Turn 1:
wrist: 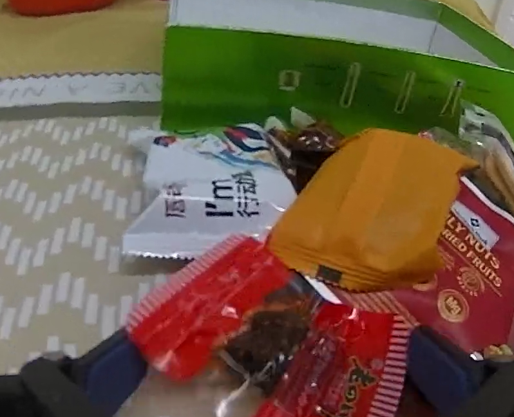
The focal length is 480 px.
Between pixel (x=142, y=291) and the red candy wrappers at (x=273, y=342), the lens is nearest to the red candy wrappers at (x=273, y=342).
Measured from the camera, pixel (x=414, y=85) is 28.6 cm away.
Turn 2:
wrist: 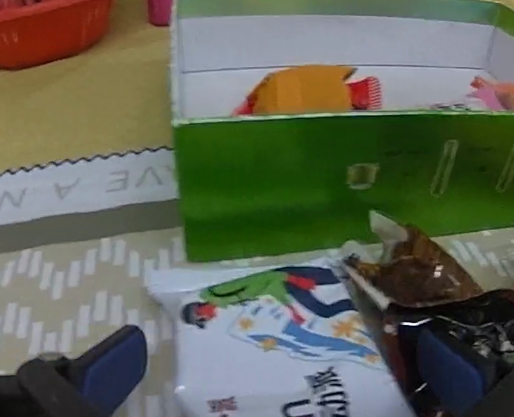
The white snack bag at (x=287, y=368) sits 13.7 cm from the camera.
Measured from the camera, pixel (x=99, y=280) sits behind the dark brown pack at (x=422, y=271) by 3.4 cm.
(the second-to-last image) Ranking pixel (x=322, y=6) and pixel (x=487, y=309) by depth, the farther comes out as pixel (x=322, y=6).
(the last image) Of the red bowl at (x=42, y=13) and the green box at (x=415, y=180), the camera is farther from the red bowl.
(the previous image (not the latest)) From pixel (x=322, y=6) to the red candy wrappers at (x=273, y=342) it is 39.6 cm.
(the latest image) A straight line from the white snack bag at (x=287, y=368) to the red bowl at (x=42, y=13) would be 36.2 cm long.
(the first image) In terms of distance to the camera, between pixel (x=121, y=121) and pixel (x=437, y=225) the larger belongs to pixel (x=121, y=121).
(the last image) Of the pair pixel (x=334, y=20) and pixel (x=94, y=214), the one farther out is pixel (x=334, y=20).
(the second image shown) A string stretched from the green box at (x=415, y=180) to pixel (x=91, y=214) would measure 15.8 cm.
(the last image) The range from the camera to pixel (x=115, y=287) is 19.8 cm.
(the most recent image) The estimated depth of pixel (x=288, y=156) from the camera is 18.0 cm.
